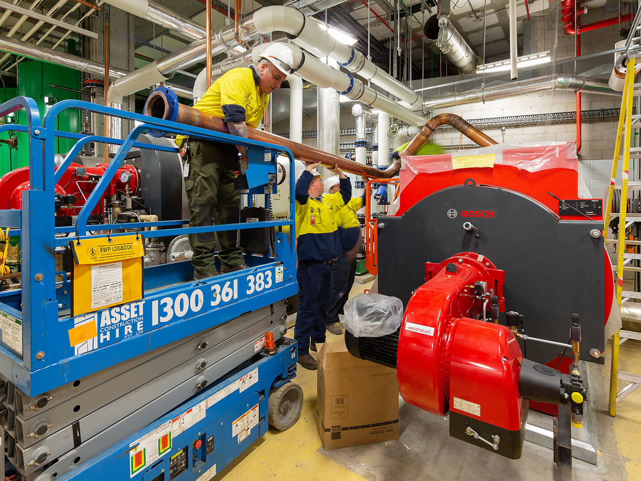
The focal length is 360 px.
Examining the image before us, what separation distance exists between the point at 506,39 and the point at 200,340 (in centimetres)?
929

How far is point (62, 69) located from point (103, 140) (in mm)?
6389

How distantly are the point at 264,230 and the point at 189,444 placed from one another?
1.37 m

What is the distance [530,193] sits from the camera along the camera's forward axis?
2.22 meters

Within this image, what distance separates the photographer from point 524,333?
2026 mm

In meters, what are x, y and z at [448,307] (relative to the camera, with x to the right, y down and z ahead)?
(0.48, 0.26, 1.42)

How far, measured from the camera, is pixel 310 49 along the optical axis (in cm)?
432

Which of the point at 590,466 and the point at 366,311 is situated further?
the point at 590,466

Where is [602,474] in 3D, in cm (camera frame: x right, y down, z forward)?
(154, 128, 209)

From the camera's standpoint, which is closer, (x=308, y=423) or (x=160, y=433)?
(x=160, y=433)

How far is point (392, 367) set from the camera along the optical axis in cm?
163

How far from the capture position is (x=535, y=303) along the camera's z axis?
6.67ft

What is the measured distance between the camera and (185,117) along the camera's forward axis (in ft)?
6.03

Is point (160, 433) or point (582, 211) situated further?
point (582, 211)

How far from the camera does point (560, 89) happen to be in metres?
6.35

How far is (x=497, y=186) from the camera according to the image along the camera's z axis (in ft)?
7.07

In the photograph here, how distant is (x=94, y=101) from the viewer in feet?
20.2

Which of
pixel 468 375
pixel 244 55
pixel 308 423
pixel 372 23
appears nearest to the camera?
pixel 468 375

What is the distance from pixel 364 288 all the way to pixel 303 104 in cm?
470

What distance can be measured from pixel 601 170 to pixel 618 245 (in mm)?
6177

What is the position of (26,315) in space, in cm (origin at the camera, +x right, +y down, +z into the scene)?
(-96, 24, 113)

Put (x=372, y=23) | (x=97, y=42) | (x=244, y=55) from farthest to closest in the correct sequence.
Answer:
(x=372, y=23) > (x=97, y=42) > (x=244, y=55)

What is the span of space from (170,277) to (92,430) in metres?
1.20
